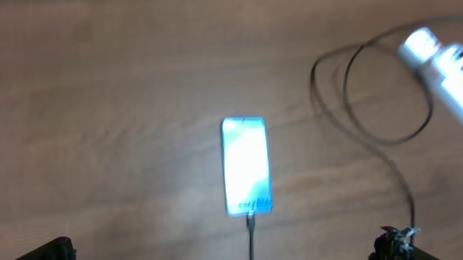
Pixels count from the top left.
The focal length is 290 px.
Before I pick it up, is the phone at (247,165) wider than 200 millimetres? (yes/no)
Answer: No
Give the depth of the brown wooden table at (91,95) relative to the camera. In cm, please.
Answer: 48.4 centimetres
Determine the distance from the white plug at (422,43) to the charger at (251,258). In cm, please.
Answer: 52.1 centimetres
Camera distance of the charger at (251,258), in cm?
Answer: 46.0 centimetres
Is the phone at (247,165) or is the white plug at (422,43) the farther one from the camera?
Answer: The white plug
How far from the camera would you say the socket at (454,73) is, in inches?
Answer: 21.9 inches
